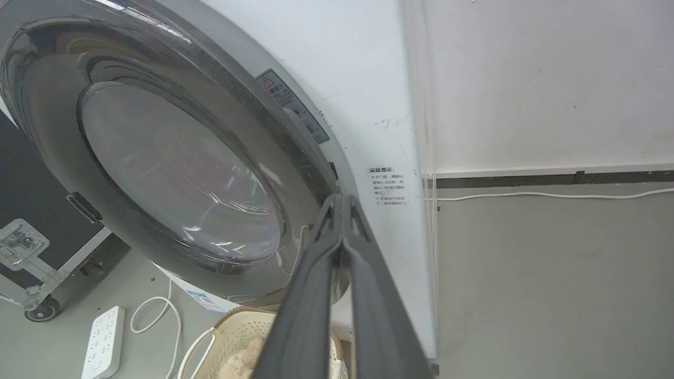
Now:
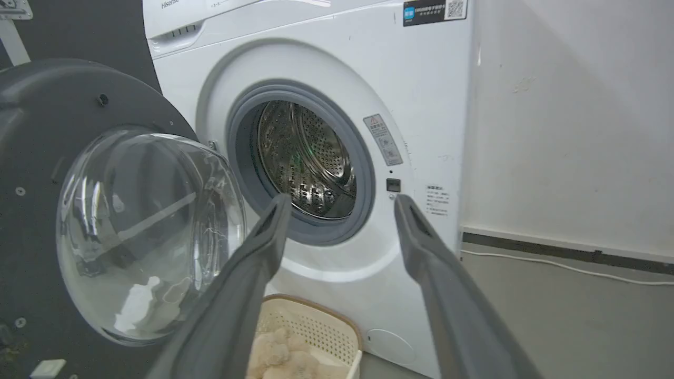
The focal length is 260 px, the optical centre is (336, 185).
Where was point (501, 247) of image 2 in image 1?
[479, 186]
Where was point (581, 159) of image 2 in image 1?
[558, 73]
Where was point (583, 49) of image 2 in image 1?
out of view
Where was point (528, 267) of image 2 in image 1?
[510, 202]
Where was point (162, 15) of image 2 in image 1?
out of view
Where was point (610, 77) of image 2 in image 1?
out of view
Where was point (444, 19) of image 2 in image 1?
out of view
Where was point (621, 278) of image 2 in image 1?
[607, 196]
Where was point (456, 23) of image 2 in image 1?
out of view
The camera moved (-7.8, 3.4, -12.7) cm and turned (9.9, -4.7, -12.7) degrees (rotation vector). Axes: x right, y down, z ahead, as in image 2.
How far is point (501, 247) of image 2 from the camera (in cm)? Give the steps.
In image 1: (479, 186)
Lens distortion: small
With the camera's turn undone = (479, 186) rotated by (-9.9, 4.7, 12.7) degrees = (503, 269)
Shift in y = 269 − 247 = 22 px
Pixels from centre = 269 − 185 = 84 px
Depth = (focal length × move down − pixels from centre × move ahead) / shift = (260 × 3.4 − 84 × (-12.7)) / 22 = (884 − (-1066.8)) / 22 = 1950.8 / 22 = 88.7 cm
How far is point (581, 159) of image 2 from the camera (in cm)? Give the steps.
In image 1: (558, 73)
Lens distortion: too large to triangulate
Depth ≈ 68.9 cm
